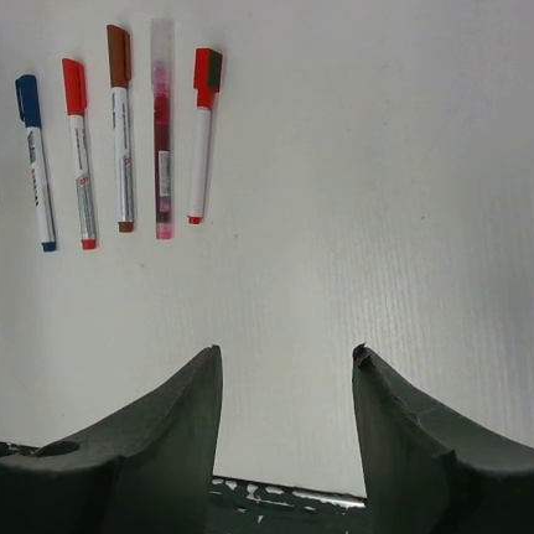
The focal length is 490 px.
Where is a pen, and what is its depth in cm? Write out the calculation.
Position in the image: (26, 83)
Edges: (25, 75), (47, 250)
Apparent size = √((47 - 25)² + (250 - 75)²) = 176 px
True size ≈ 13.9 cm
Distance = focal length × true size / apparent size = 490 × 13.9 / 176 = 38.7 cm
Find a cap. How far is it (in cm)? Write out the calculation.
Position in the image: (120, 61)
Edges: (117, 27), (121, 87)
Apparent size = √((121 - 117)² + (87 - 27)²) = 60 px
True size ≈ 4.0 cm
Distance = focal length × true size / apparent size = 490 × 4.0 / 60 = 32.7 cm
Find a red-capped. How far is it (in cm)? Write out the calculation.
Position in the image: (73, 68)
Edges: (72, 60), (78, 114)
Apparent size = √((78 - 72)² + (114 - 60)²) = 54 px
True size ≈ 3.9 cm
Distance = focal length × true size / apparent size = 490 × 3.9 / 54 = 35.4 cm
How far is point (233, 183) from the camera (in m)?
0.302
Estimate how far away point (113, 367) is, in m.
0.375
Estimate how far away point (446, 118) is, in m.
0.236
